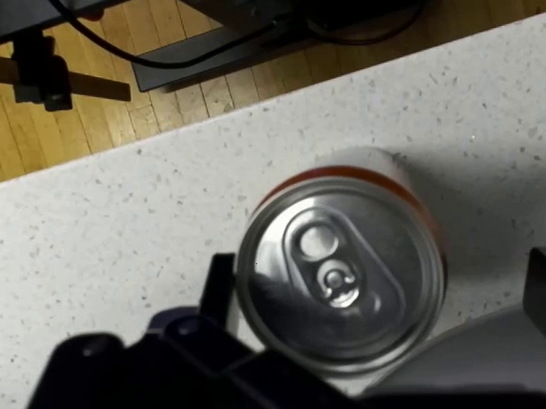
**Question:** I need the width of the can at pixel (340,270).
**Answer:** 5.6 centimeters

